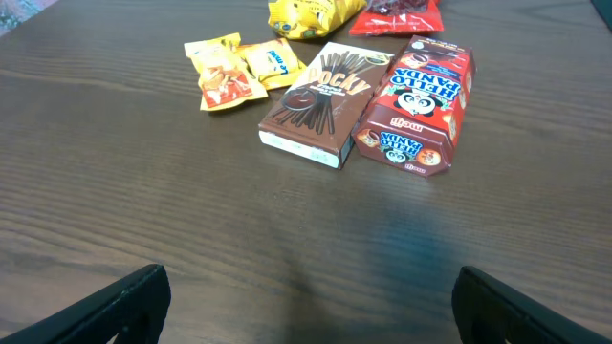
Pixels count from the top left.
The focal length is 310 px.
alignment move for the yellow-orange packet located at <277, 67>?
Left 3.1cm; up 2.8cm
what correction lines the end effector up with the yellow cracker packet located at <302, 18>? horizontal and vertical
Left 0.6cm; up 7.4cm
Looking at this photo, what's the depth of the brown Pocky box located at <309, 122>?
26.5cm
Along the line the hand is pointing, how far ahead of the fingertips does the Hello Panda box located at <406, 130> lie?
15.5cm
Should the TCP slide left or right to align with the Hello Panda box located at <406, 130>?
Right
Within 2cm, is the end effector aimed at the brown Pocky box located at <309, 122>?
Yes
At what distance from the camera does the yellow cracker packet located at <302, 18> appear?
35.6cm
